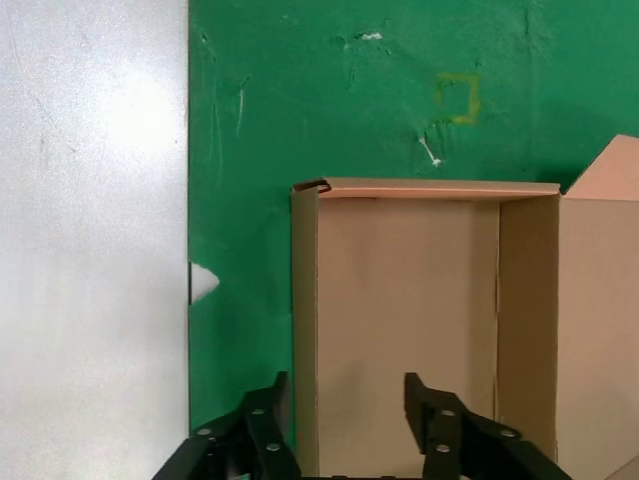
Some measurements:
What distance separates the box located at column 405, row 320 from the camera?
29.1 centimetres
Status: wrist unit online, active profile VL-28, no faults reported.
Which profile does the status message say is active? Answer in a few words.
VL-28
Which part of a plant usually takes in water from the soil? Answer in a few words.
The roots
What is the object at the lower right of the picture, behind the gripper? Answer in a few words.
An open cardboard box
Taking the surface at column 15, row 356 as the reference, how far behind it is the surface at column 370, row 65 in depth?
6.6 centimetres
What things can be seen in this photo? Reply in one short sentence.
An open cardboard box, a worn green surface, a pale silvery panel and two black gripper fingers are in view.
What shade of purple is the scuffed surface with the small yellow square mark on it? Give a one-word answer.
Green
